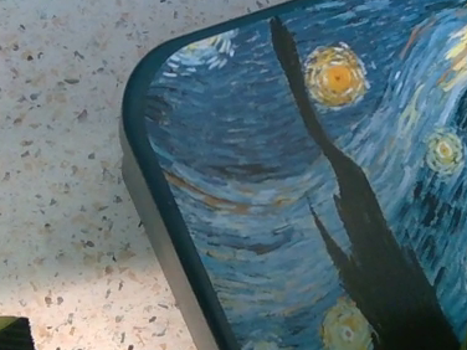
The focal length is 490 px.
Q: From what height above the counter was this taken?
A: The camera is 15.5 centimetres above the counter.
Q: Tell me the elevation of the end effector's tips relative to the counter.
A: The tool tip's height over the counter is 6.1 centimetres.
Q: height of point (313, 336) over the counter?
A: Point (313, 336) is 6.9 centimetres above the counter.
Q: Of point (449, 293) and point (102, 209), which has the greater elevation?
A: Of point (449, 293) and point (102, 209), point (449, 293) is higher.
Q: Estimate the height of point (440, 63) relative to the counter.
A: Point (440, 63) is 7.1 centimetres above the counter.
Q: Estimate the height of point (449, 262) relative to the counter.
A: Relative to the counter, the height of point (449, 262) is 7.1 centimetres.
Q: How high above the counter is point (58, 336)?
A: Point (58, 336) is 0.0 centimetres above the counter.
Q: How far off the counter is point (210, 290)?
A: Relative to the counter, the height of point (210, 290) is 6.8 centimetres.
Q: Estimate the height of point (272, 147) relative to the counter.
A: Relative to the counter, the height of point (272, 147) is 6.9 centimetres.
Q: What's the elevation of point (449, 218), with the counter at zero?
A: Measured up from the counter, point (449, 218) is at 7.1 centimetres.
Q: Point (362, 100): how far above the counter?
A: Measured up from the counter, point (362, 100) is at 7.0 centimetres.
